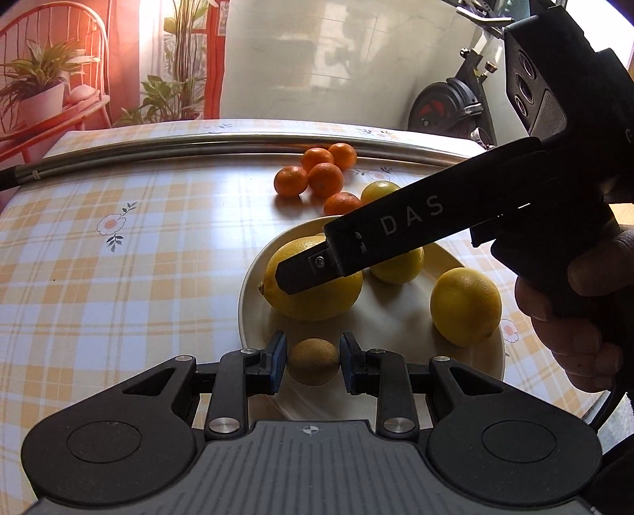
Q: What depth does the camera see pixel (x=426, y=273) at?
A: 25 cm
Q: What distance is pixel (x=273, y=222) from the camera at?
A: 27 cm
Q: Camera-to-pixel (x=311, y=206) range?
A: 30 cm
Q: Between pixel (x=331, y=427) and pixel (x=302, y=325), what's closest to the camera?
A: pixel (x=331, y=427)
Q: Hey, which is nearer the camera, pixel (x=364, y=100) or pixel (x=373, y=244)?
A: pixel (x=373, y=244)
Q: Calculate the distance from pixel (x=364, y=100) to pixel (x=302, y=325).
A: 153 cm
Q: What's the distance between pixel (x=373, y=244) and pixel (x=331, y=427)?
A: 6 cm
